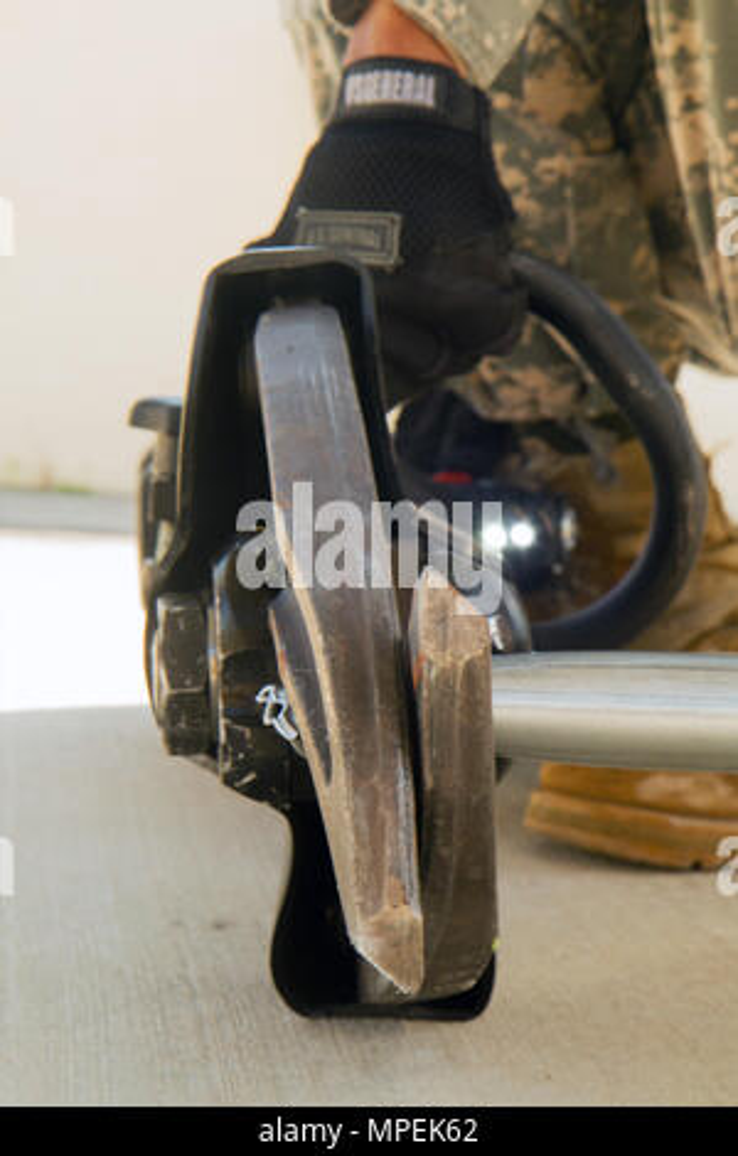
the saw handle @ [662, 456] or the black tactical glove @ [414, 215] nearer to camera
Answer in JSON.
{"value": "black tactical glove"}
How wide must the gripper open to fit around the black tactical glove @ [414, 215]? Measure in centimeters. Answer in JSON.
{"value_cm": 13.4}
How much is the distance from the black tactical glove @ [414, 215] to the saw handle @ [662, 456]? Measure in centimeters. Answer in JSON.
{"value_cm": 21.5}
